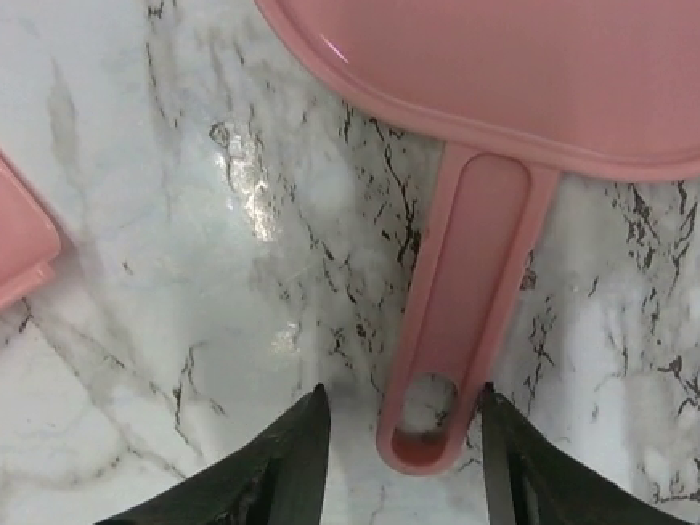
[request] If motion from the thin pink handle seen at column 492, row 201's position to the pink dustpan seen at column 620, row 56's position continued one more equal step, would it end up to the right or left of the pink dustpan seen at column 620, row 56?
[reply] Right.
[request] If x were measured rightward from the left edge, which of the thin pink handle seen at column 492, row 201 and the image centre would have the higher x, the centre or the object?
[reply] The object.
[request] Trimming the picture strip by strip from its top, does the thin pink handle seen at column 492, row 201 survive longer than the pink dustpan seen at column 620, row 56?
[reply] Yes.
